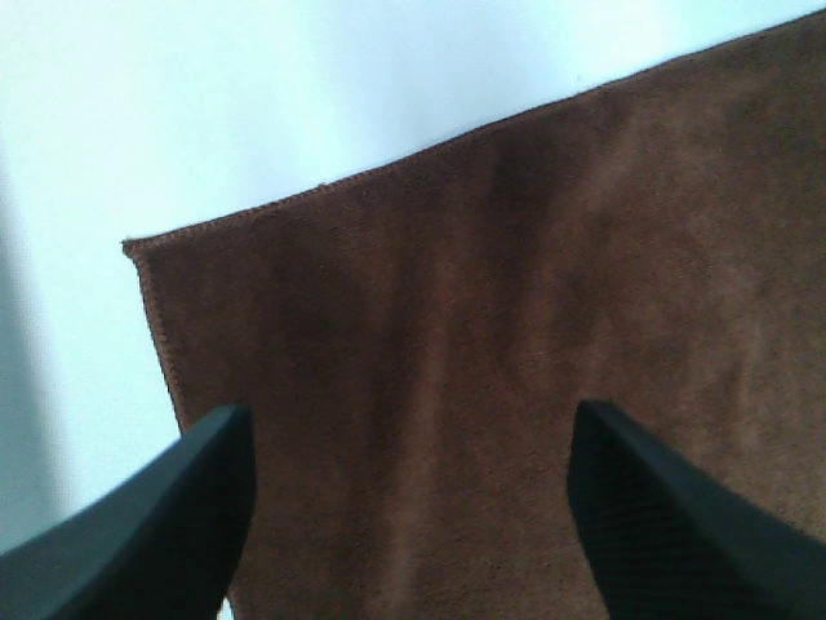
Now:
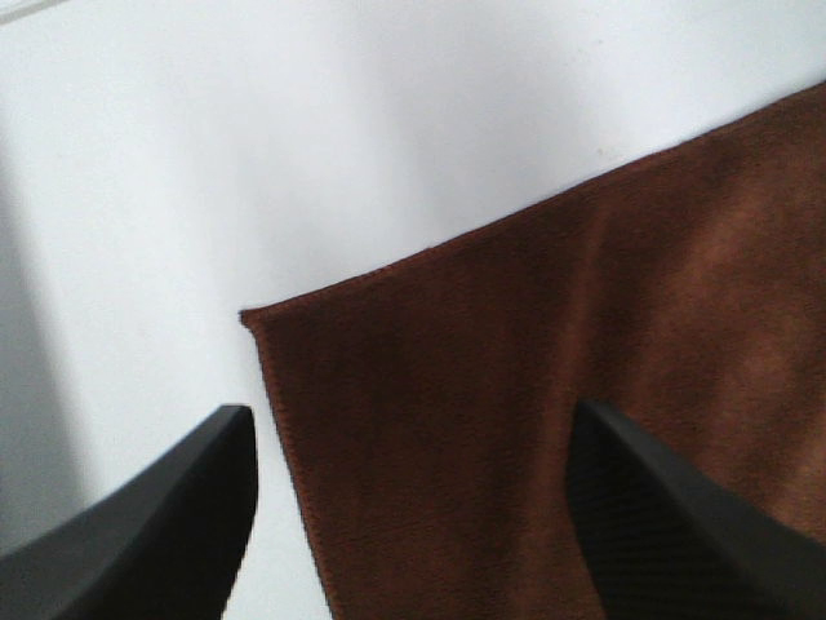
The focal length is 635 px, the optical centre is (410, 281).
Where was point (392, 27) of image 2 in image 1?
out of view
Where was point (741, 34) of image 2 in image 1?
out of view
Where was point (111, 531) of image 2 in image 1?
on the gripper
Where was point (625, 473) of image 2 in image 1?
on the gripper
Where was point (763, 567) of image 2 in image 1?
on the gripper
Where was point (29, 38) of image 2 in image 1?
out of view
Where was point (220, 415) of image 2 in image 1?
on the gripper
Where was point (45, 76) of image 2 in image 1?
out of view
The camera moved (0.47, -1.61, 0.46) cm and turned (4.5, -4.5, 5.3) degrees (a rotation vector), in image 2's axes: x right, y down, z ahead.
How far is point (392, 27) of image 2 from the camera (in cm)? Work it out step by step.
Same point in image 1: out of view, so can't triangulate
Depth ~ 24.2 cm
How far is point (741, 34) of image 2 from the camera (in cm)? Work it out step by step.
Same point in image 1: out of view, so can't triangulate
Depth ~ 23.4 cm
